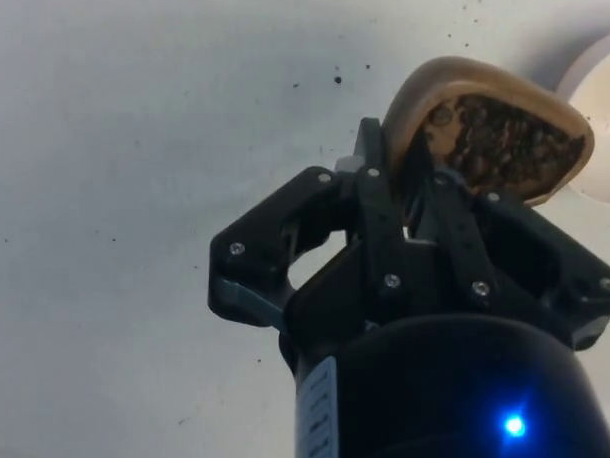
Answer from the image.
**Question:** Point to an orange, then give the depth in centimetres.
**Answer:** I can't spot any orange.

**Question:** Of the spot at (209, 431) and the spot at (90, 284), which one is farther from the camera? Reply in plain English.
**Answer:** Given the spot at (90, 284) and the spot at (209, 431), the farther one from the lens is the spot at (209, 431).

